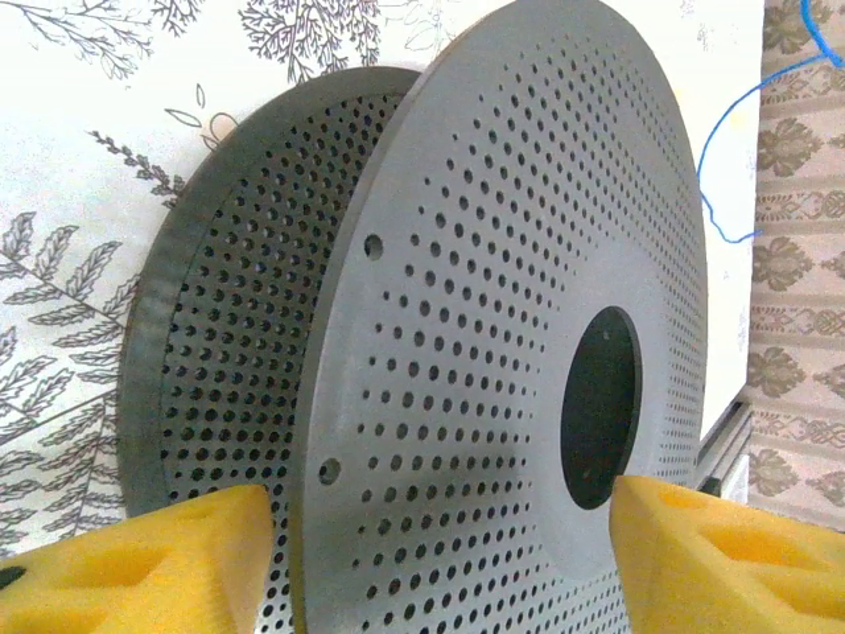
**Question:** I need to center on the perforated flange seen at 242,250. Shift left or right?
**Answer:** Confirmed: left.

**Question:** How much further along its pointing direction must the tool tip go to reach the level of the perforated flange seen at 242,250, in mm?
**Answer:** Still 44 mm.

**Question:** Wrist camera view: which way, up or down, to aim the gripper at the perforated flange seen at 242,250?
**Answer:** Move up in the image.

